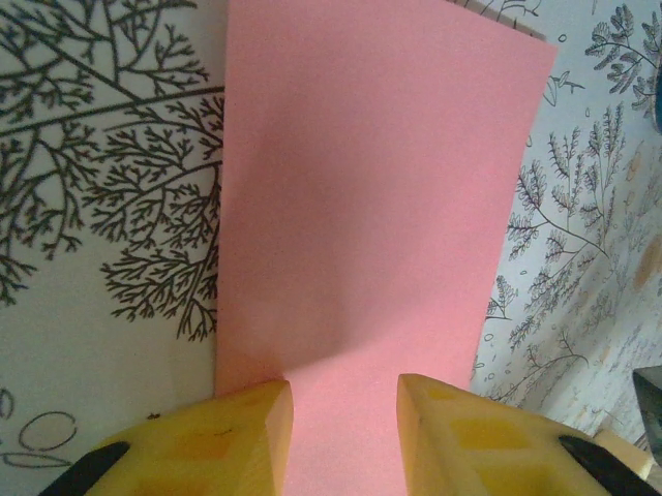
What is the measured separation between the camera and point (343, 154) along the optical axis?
0.083 m

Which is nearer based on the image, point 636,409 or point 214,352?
point 214,352

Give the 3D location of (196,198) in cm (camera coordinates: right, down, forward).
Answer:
(-2.3, -0.8, 6.6)

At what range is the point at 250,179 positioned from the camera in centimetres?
7.1

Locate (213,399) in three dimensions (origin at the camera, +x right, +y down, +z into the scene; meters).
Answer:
(-0.024, 0.030, 0.080)

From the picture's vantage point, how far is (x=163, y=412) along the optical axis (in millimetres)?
75

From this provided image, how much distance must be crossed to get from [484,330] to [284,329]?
87 millimetres

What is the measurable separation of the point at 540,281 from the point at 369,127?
11.5 centimetres

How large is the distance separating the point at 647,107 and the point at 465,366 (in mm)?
139

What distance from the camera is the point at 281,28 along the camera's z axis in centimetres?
6.6

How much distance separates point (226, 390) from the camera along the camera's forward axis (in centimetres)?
8.2

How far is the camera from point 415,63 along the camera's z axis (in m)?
0.086

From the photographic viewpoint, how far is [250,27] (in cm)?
6.3

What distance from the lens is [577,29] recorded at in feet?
0.393

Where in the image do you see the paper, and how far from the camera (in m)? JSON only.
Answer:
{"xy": [362, 206], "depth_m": 0.090}

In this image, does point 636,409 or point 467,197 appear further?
point 636,409

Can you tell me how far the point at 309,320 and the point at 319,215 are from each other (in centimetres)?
2.5
